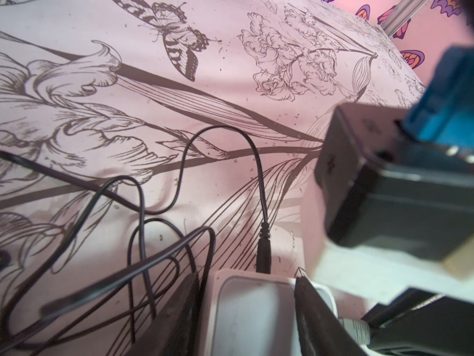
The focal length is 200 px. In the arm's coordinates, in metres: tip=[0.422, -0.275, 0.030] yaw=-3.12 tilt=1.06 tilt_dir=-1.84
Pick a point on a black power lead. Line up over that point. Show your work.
Black power lead: pixel (108, 287)
Spot straight below the gripper: (246, 289)
Error right in the picture: about -0.057 m
Error up in the picture: about 0.001 m
Picture right, in the arm's axes = (cos(yaw), sin(yaw)) = (cos(-3.12), sin(-3.12)) = (-1.000, -0.022)
Picture up, in the arm's axes = (-sin(yaw), cos(yaw)) = (0.022, -1.000)
Move = error right * picture right + error up * picture up = -0.057 * (-1.000, -0.022) + 0.001 * (0.022, -1.000) = (0.057, 0.000) m
Target = tip + move = (0.422, -0.275) + (0.057, 0.000) = (0.479, -0.275) m
Length of the move = sqrt(0.057^2 + 0.000^2) = 0.057 m
Lined up before the move (within 0.02 m)? 0.057 >= 0.02, so no
